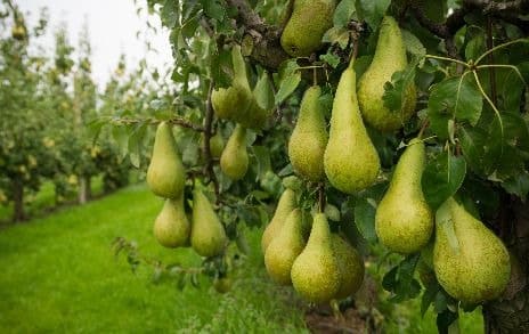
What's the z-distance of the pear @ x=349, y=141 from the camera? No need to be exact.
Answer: Approximately 0.88 m
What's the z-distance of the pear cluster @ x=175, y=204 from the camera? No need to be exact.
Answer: Approximately 1.42 m
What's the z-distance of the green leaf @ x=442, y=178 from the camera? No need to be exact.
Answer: Approximately 0.84 m
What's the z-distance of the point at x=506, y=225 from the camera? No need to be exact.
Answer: Approximately 1.05 m
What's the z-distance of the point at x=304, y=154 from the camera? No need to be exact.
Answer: Approximately 0.96 m
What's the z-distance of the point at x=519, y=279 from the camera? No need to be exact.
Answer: Approximately 1.04 m
